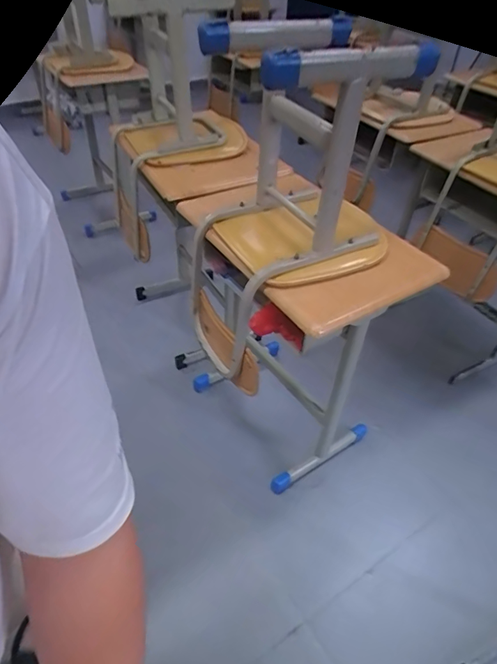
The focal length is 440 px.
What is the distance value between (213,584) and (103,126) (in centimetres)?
214.8

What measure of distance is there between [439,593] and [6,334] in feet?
4.561

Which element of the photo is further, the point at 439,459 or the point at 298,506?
the point at 439,459

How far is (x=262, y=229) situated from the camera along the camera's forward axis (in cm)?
111.3

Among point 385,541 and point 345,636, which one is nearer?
point 345,636

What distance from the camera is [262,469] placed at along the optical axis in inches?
58.87

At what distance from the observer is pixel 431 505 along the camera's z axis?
1446mm

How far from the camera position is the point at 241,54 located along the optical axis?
97.42 inches

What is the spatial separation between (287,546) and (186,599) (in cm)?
31.7

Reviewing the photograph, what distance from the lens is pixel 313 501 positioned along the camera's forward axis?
4.577 feet

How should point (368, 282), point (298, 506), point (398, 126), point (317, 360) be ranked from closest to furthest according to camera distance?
point (368, 282), point (298, 506), point (398, 126), point (317, 360)

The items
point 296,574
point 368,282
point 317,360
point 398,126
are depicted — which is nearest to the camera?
point 368,282

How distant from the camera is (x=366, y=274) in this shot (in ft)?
3.220

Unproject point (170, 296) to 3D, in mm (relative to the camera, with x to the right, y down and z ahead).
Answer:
(-358, -164, 2048)

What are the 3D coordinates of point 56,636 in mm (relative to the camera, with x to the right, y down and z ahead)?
(-142, 226, 329)

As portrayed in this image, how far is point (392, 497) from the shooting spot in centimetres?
144.4

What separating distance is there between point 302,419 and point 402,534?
17.91 inches

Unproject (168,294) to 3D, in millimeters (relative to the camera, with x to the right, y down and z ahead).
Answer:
(-370, -174, 2067)

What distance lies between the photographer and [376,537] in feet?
4.371

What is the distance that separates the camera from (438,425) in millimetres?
1726

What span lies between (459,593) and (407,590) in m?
0.142

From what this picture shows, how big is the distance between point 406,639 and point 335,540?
0.947 ft

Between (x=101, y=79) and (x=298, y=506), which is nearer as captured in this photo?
(x=298, y=506)
